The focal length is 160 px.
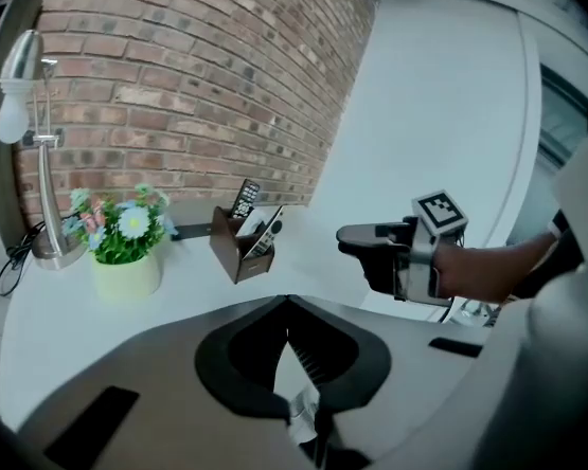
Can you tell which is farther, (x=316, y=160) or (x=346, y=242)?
(x=316, y=160)

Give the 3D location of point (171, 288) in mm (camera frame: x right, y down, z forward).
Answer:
(-238, 110, 260)

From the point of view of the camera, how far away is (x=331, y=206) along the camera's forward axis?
104.7 cm

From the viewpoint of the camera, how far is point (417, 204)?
0.19m

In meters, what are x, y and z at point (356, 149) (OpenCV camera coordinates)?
(0.391, -0.517, 0.872)

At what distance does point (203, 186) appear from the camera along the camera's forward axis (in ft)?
1.70

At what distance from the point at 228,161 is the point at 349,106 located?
875 mm

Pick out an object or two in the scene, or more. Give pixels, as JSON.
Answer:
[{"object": "pale flower pot", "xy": [125, 275]}, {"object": "chrome lamp", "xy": [50, 205]}]

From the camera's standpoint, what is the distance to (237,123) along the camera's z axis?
468 mm

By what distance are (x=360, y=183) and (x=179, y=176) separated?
3.015 ft

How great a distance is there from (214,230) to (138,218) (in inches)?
9.16

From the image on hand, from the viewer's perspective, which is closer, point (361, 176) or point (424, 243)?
point (424, 243)

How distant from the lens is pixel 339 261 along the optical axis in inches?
23.20

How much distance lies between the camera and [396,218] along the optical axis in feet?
2.67

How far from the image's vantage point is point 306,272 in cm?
46.6

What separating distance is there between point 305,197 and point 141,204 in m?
0.94

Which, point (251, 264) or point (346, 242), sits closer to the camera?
point (346, 242)

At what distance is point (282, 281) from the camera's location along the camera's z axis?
40.4cm
